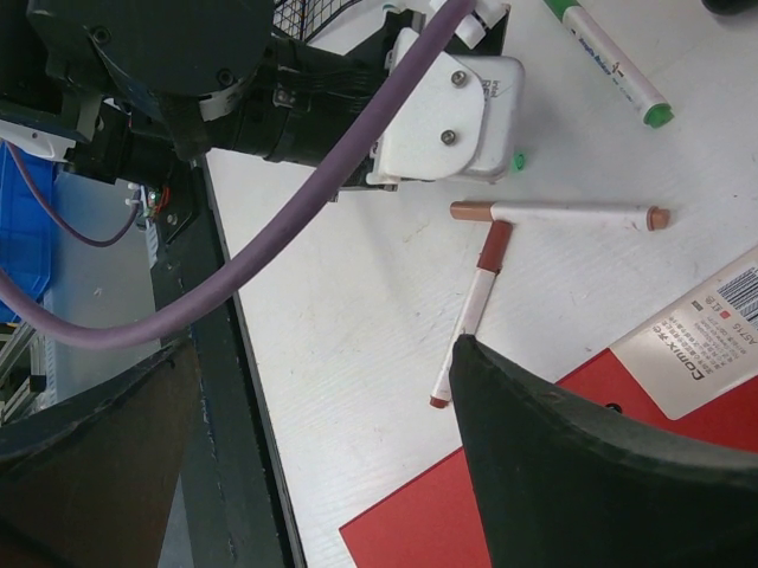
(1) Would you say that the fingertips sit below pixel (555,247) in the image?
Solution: Yes.
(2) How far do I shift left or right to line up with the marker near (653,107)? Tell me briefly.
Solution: Roughly 6.6 in right for the marker near (653,107).
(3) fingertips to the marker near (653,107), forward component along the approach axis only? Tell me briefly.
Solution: About 6.1 in along the axis.
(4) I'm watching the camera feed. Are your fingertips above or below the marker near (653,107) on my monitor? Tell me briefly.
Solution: In the photo, the fingertips are below the marker near (653,107).
